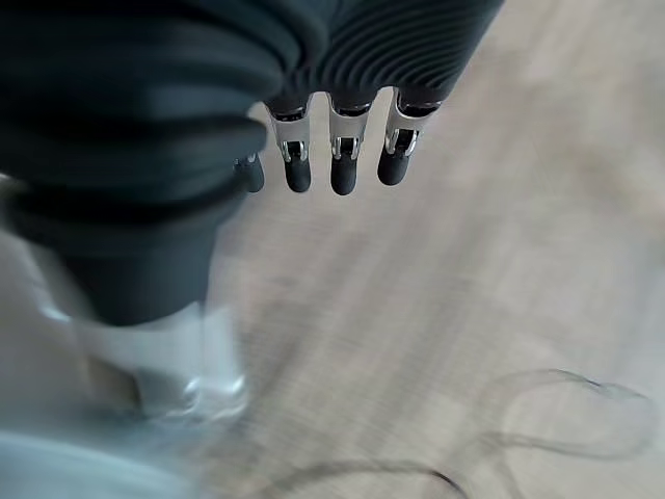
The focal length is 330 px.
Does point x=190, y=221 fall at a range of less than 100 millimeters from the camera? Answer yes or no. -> Yes.
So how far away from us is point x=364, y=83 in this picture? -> 88 millimeters or so.
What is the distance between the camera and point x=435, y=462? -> Roughly 578 millimeters.
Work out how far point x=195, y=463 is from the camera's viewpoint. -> Maybe 459 millimeters.
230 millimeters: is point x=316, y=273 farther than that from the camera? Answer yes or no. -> Yes.
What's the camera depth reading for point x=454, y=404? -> I'd say 592 millimeters.
